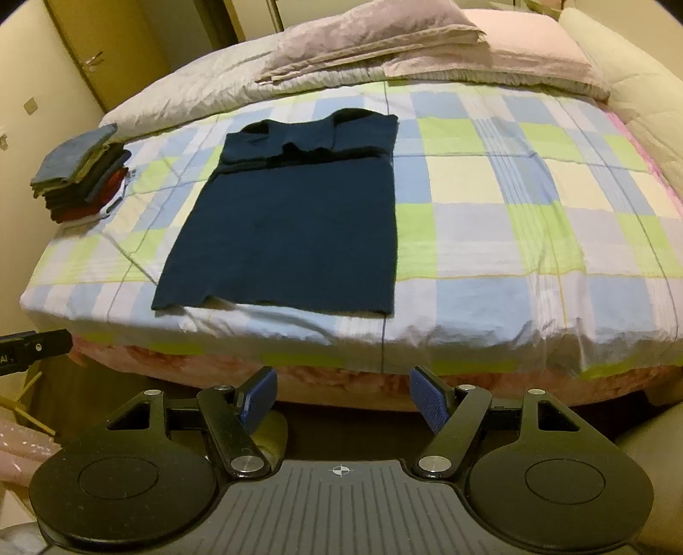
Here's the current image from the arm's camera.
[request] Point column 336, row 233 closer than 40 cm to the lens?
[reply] No
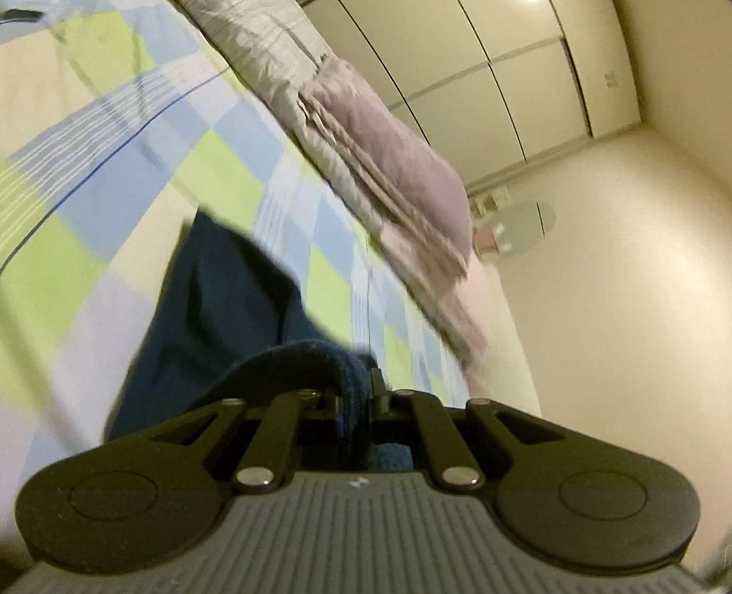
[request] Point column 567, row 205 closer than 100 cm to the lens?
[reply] No
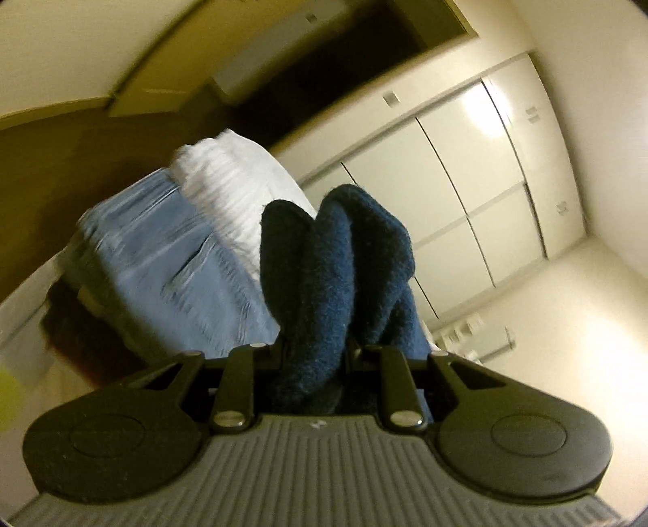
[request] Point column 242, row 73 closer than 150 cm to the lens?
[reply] No
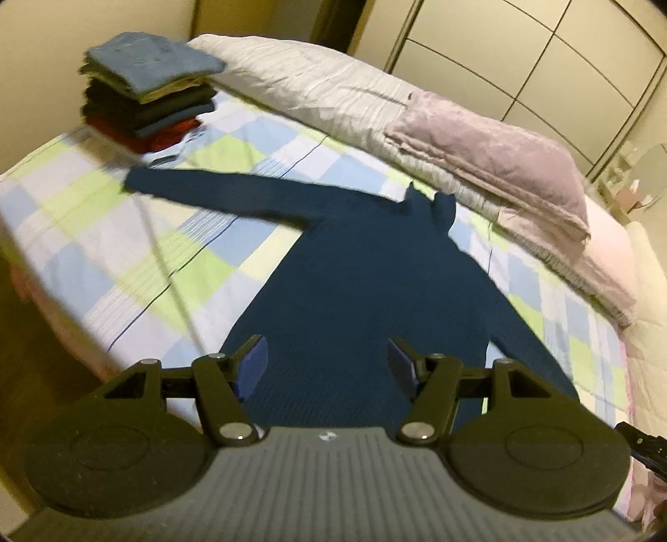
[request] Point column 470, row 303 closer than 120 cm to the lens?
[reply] Yes
